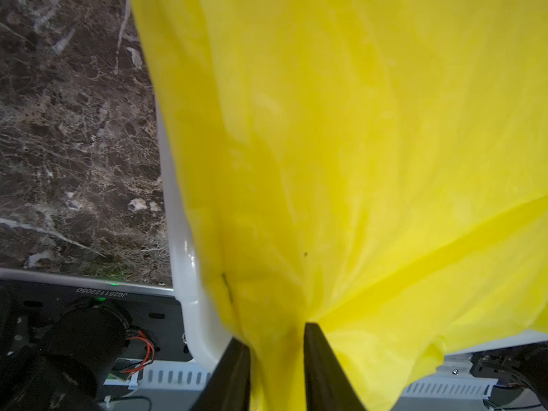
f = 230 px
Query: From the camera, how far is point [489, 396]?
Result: 37.9 cm
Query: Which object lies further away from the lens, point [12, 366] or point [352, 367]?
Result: point [12, 366]
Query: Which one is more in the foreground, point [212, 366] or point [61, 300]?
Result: point [212, 366]
